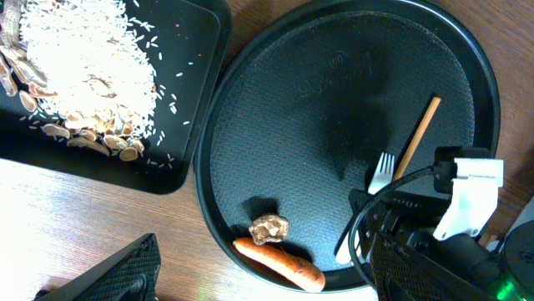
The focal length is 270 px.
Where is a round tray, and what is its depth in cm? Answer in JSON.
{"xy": [329, 86], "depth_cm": 29.3}
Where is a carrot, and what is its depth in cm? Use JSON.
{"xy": [288, 264], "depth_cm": 33.2}
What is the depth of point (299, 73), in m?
0.283
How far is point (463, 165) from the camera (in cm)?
21.6
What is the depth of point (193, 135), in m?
0.281
